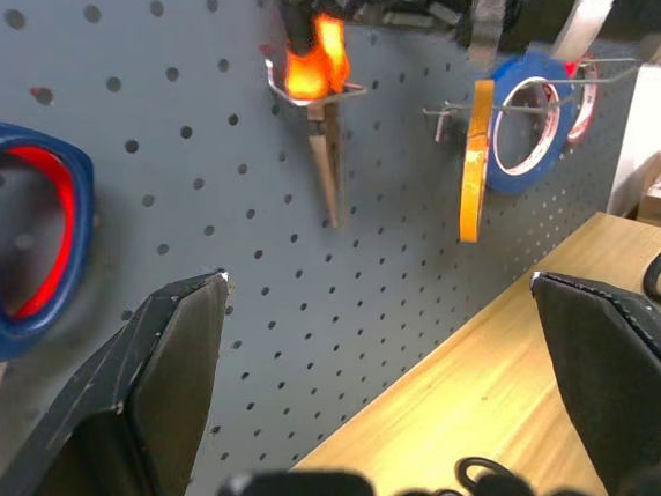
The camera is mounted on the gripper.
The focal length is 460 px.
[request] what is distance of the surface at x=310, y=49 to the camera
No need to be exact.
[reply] 0.19 meters
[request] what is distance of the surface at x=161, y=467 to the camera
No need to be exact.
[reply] 0.07 meters
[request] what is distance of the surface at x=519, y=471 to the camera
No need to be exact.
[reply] 0.31 meters
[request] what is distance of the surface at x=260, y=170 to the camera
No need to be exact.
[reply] 0.23 meters
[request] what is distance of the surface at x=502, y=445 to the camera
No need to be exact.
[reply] 0.33 meters
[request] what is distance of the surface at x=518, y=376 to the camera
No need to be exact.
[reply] 0.38 meters
